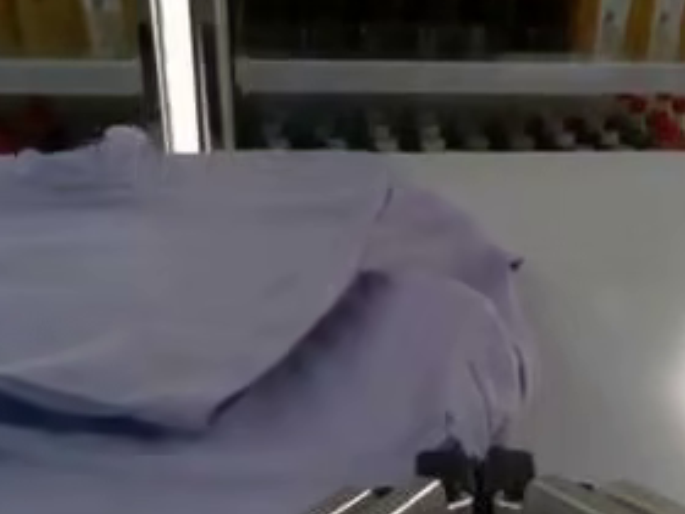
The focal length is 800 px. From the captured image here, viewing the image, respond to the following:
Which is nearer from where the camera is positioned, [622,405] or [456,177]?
[622,405]

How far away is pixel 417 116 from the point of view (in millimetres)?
1244

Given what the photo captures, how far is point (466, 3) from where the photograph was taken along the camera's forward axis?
101.5cm

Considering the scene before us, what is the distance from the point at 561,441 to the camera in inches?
10.52

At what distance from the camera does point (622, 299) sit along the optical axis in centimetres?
35.6

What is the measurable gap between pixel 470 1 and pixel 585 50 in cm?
17.0

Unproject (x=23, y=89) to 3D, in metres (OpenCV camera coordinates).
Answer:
(-0.365, -0.194, 0.997)

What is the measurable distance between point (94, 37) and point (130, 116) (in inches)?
10.02

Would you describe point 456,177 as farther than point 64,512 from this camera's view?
Yes

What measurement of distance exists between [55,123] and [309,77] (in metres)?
0.413

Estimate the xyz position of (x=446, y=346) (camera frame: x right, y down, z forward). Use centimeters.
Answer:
(3.8, 3.2, 28.3)

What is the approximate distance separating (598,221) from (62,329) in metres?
0.275

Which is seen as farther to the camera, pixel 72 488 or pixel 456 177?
pixel 456 177

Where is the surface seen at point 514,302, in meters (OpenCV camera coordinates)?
(0.076, 0.020, 0.344)

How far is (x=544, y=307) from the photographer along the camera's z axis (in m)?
0.349

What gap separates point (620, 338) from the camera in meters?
0.326

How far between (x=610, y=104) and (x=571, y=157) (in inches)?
32.68

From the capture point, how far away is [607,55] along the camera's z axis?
1040 millimetres

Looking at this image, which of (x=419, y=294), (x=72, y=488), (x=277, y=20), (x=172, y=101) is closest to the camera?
(x=72, y=488)

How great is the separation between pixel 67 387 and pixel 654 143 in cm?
106.9

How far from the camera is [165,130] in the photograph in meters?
0.919

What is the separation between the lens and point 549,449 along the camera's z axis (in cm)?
26.5

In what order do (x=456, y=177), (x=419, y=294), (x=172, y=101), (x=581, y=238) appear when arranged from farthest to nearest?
(x=172, y=101) → (x=456, y=177) → (x=581, y=238) → (x=419, y=294)
